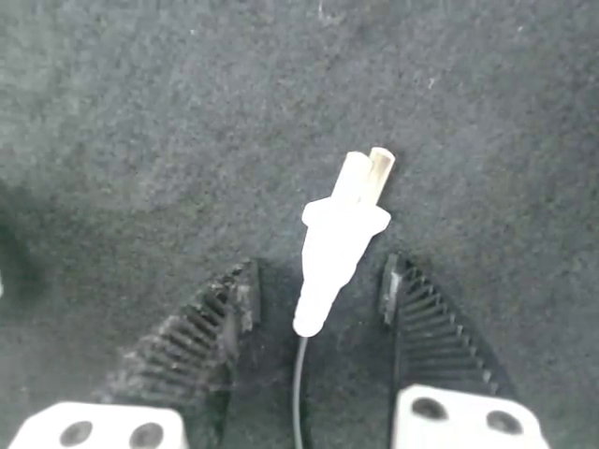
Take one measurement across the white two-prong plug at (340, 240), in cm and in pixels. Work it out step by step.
True span ≈ 1.9 cm
Opposite edges: (302, 216), (362, 255)
Span in pixels = √((362 − 302)² + (255 − 216)²) = 72 px
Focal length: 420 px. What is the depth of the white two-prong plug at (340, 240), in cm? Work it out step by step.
Depth = focal length × true span / span in pixels = 420 × 1.9 / 72 = 11.1 cm
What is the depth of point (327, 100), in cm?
10.7
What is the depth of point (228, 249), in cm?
11.9
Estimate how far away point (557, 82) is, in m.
0.107
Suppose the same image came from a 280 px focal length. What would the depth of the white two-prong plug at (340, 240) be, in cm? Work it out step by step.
Depth = focal length × true span / span in pixels = 280 × 1.9 / 72 = 7.4 cm
